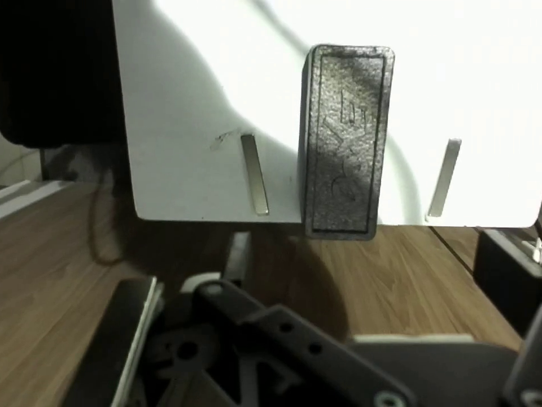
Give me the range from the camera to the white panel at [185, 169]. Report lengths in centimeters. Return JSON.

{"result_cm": 31.1}

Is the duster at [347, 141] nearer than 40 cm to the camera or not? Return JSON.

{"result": true}

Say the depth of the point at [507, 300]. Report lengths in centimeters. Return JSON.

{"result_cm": 13.2}

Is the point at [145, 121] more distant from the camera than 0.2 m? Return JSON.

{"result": true}

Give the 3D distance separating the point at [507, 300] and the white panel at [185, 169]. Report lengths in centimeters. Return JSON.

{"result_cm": 23.5}

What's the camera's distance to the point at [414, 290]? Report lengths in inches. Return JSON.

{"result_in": 23.7}

